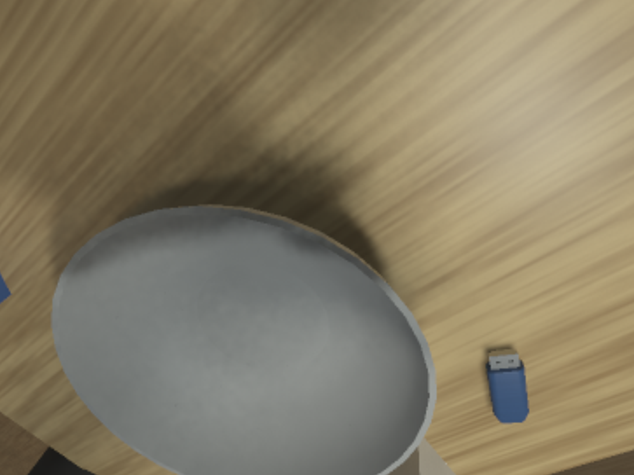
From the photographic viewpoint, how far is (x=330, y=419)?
25.2 cm

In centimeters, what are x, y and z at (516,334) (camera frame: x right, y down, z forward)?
(10.1, 5.0, 22.9)

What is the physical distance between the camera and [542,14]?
0.539 ft

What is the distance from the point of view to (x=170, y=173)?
0.216 m

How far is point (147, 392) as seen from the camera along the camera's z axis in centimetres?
25.2

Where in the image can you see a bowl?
(243, 351)

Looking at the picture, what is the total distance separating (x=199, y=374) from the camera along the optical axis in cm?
26.4

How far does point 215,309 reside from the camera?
246mm

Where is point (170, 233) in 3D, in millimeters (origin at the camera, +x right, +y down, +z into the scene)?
(-66, -2, 204)

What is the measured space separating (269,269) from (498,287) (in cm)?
11.2

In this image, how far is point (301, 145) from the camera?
0.200m

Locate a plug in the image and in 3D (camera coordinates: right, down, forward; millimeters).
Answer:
(507,386), at (99, 78, 233)

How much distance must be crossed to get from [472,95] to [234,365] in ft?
0.623

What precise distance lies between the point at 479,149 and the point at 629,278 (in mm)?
94

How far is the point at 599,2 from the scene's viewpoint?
6.31 inches
